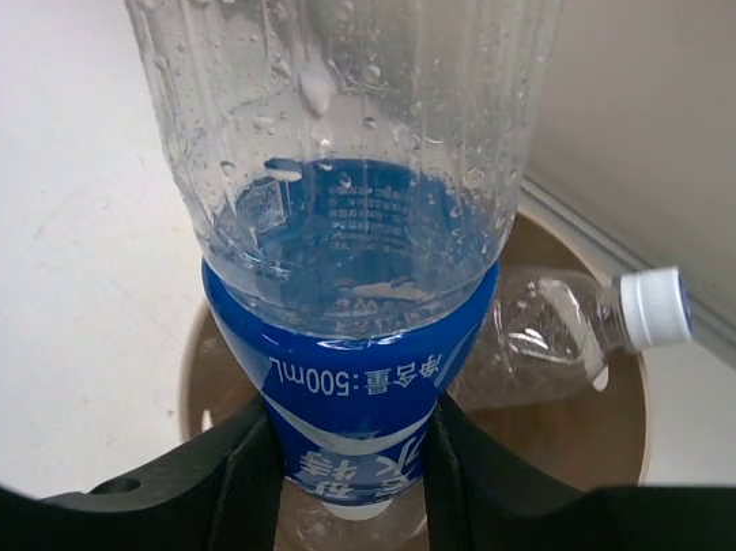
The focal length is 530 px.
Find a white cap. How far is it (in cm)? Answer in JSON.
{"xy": [655, 302], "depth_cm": 19.1}
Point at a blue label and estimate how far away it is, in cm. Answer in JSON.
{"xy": [353, 402], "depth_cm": 9.8}
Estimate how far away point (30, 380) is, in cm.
43.6
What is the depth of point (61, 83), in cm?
52.6
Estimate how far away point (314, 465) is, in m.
0.120
